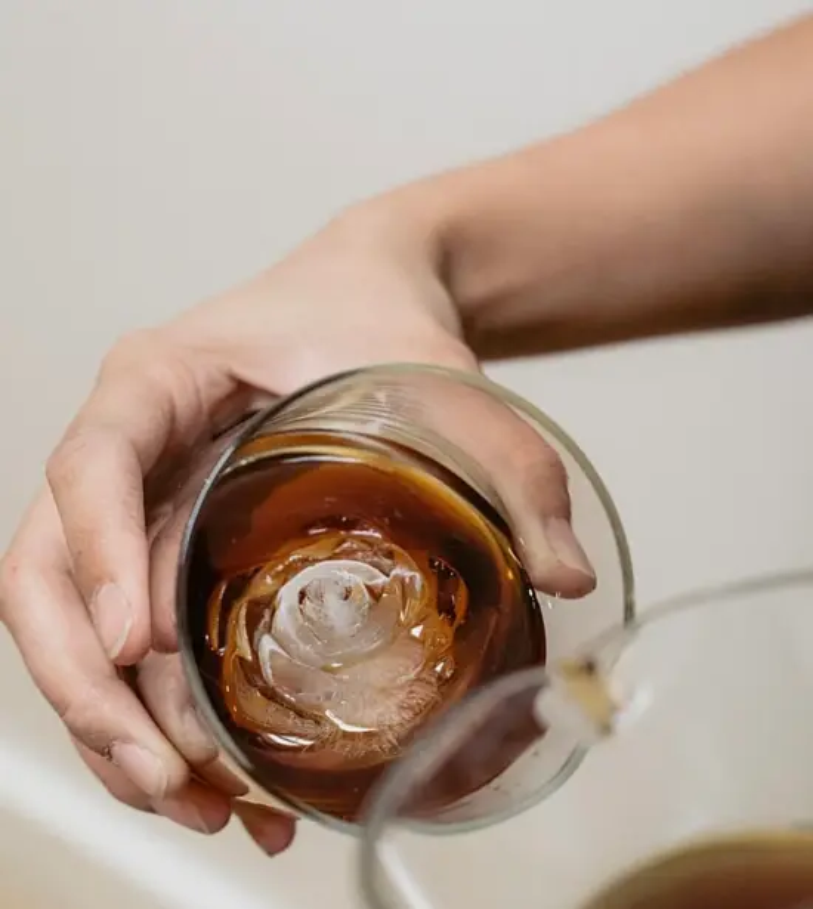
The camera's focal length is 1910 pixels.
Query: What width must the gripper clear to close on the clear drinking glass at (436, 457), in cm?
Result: ~8.1 centimeters.
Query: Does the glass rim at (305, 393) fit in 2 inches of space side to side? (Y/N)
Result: N.
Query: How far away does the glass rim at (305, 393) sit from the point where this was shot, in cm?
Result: ~33.4 centimeters.
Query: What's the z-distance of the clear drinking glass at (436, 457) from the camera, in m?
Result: ~0.352 meters.
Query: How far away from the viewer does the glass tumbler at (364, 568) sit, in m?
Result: ~0.363 meters.
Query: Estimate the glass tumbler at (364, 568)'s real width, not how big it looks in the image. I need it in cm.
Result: ~8.4 centimeters.
